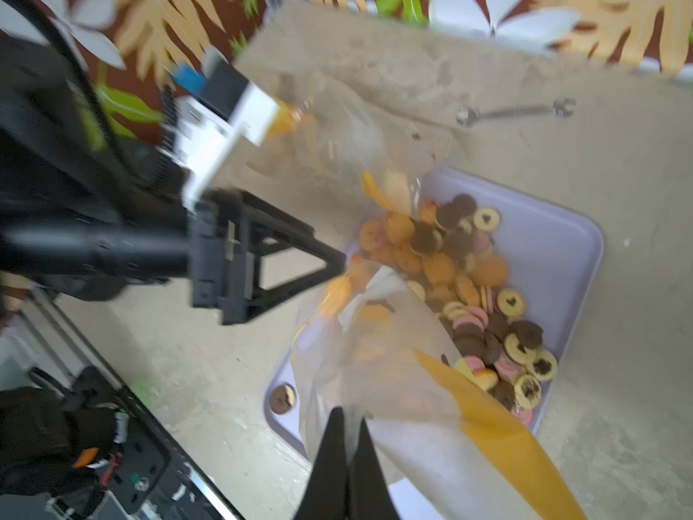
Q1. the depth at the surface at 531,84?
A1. 0.429 m

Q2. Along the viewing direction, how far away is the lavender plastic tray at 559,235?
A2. 0.352 m

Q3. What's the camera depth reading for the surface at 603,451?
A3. 0.286 m

